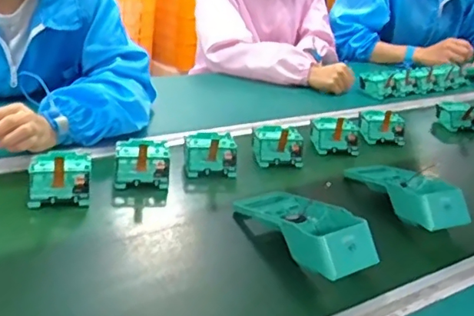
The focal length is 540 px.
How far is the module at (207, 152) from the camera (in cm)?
80.9
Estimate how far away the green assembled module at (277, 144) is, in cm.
85.9
